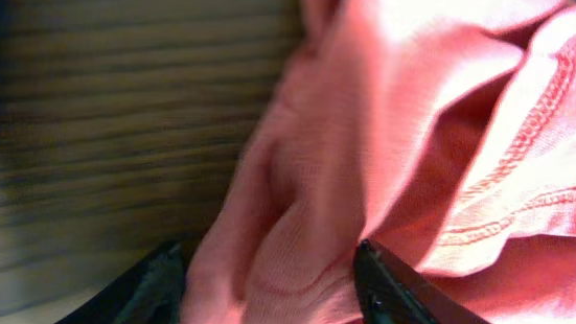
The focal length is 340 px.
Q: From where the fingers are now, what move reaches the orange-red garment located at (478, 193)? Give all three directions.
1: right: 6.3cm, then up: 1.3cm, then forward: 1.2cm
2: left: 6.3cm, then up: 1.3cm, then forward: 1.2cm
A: 1
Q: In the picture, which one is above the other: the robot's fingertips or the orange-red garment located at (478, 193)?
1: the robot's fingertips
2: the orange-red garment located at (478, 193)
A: 2
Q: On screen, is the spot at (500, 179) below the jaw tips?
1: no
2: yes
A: 1
